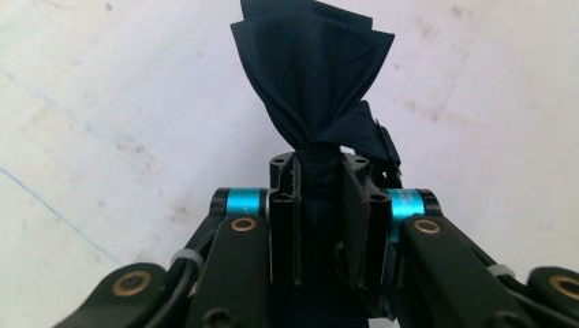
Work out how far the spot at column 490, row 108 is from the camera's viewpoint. 19.5 centimetres
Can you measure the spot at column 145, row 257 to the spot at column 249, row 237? 14.0 centimetres
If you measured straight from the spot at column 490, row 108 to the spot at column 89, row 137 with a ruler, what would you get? 27.4 centimetres
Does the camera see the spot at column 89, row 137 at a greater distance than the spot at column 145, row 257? yes
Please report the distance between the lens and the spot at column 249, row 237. 6.3 centimetres
